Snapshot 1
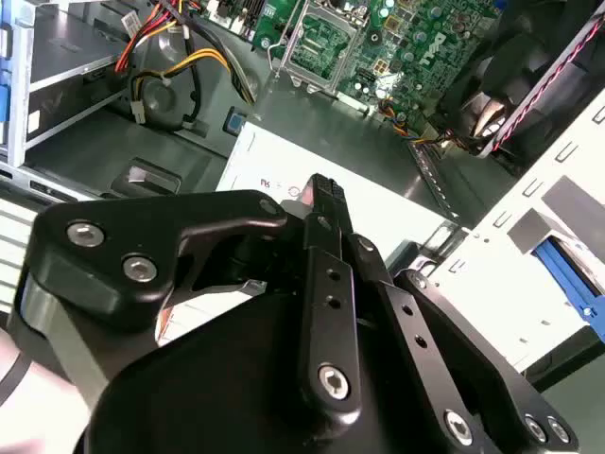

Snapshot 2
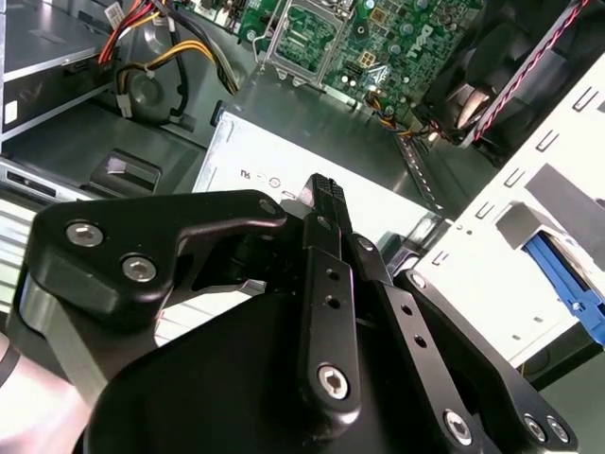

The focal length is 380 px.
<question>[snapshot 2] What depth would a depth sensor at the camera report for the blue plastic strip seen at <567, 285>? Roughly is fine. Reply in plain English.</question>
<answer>The depth is 313 mm.</answer>
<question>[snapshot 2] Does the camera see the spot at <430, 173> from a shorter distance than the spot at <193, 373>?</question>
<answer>no</answer>
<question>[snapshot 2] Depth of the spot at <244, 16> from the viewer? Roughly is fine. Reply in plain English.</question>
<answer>About 289 mm from the camera.</answer>
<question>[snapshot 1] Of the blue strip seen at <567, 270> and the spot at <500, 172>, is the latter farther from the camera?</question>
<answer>no</answer>
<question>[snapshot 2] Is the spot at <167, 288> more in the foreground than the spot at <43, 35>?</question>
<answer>yes</answer>
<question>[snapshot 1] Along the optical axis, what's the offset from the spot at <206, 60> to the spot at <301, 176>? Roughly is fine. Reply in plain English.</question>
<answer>Approximately -108 mm.</answer>
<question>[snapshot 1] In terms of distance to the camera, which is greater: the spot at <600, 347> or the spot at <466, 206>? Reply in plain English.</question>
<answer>Probably the spot at <600, 347>.</answer>
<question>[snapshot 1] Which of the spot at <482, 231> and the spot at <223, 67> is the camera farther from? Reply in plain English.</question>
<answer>The farther one is the spot at <223, 67>.</answer>
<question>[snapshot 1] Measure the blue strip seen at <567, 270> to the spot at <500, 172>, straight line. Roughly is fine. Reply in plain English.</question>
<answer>~175 mm</answer>
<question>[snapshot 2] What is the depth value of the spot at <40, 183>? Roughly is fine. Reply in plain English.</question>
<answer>Roughly 209 mm.</answer>
